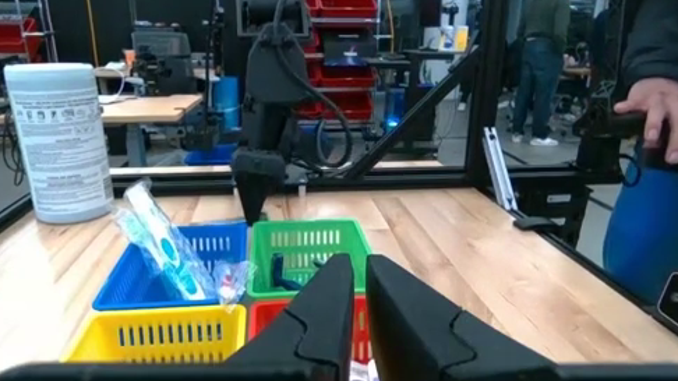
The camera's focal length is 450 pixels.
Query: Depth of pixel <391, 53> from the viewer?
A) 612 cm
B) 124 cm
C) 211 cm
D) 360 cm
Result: D) 360 cm
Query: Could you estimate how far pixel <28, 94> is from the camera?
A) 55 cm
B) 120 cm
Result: A) 55 cm
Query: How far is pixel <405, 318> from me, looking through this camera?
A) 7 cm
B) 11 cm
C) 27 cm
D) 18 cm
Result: A) 7 cm
